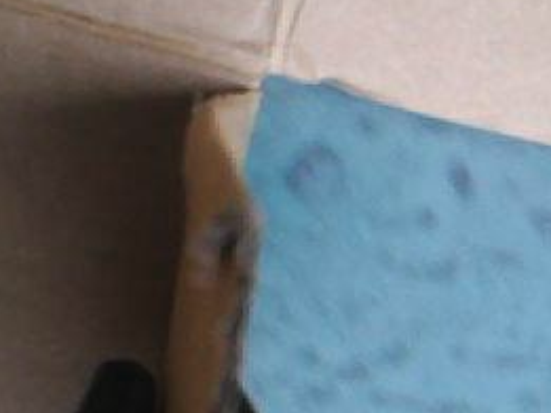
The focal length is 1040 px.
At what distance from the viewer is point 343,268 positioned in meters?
0.166

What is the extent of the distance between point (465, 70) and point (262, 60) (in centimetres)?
3.2

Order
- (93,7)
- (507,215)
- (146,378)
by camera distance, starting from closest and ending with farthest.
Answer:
(146,378) < (93,7) < (507,215)

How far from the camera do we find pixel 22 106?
0.147 metres

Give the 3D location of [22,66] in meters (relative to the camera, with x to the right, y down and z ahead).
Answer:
(-0.036, -0.020, 0.145)

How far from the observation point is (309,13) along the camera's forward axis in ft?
0.511

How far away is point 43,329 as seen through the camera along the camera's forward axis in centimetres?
15.6

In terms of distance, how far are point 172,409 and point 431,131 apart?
0.244 feet

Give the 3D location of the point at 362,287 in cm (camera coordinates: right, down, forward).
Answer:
(1.3, 1.3, 16.7)

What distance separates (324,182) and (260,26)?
0.026m

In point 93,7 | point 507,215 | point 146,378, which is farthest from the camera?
point 507,215

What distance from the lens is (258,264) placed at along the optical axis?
0.507 feet

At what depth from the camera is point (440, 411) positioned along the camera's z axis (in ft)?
0.580

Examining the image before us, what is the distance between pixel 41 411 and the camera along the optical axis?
0.520ft

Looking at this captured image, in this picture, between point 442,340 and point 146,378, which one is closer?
point 146,378

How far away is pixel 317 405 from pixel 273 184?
37mm

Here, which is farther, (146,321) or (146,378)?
(146,321)

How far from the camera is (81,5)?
0.146 m

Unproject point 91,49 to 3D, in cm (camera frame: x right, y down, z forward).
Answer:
(-2.6, -2.3, 14.8)

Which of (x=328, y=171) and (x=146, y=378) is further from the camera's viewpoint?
(x=328, y=171)

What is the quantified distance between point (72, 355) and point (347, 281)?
0.044 meters

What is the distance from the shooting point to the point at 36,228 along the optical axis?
0.152m

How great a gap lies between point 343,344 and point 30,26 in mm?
70
